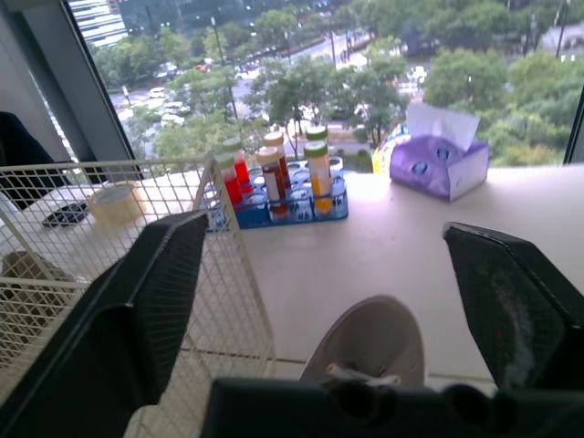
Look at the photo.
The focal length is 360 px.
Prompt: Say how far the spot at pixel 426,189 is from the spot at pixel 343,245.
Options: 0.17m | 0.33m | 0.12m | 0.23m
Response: 0.17m

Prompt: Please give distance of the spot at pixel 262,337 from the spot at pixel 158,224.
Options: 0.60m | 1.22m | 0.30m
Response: 0.30m

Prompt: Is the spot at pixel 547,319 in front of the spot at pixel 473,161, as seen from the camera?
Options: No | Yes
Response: Yes

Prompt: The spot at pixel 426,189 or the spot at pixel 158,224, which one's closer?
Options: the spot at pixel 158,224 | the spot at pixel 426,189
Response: the spot at pixel 158,224

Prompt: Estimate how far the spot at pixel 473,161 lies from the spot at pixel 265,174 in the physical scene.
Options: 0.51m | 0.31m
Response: 0.31m

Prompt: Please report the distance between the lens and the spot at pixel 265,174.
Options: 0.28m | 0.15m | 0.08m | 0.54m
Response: 0.54m

